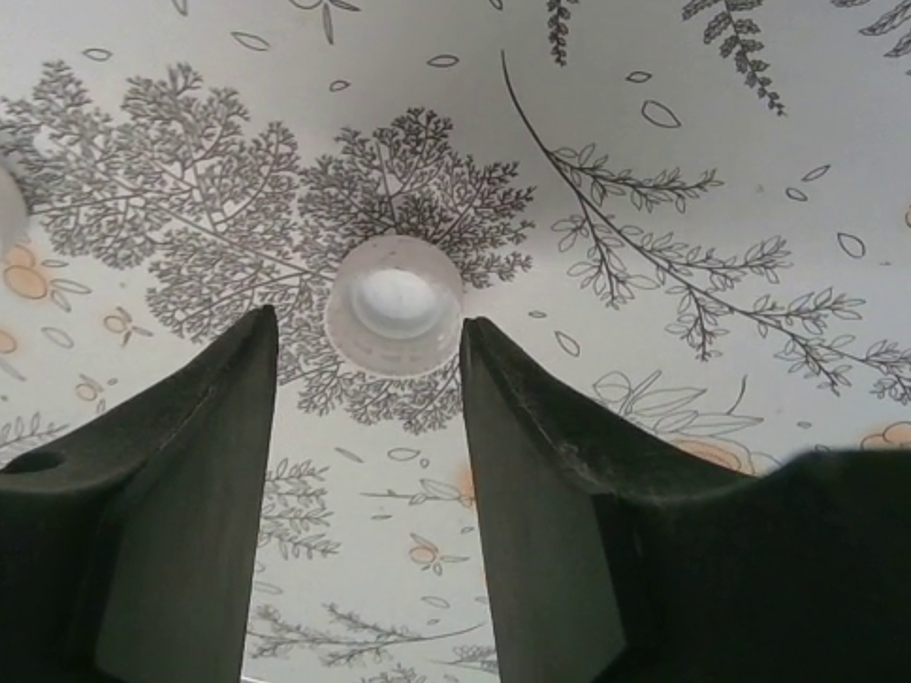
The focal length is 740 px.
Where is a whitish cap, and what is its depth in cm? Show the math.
Position in the image: (394, 301)
Opposite edges: (391, 374), (396, 235)
Apparent size = sqrt((396 - 391)^2 + (374 - 235)^2) = 139 px
True size ≈ 3.0 cm
Distance = focal length * true size / apparent size = 740 * 3.0 / 139 = 16.0 cm
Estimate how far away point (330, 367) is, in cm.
18.9
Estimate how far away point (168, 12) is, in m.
0.146
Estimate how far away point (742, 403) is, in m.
0.179
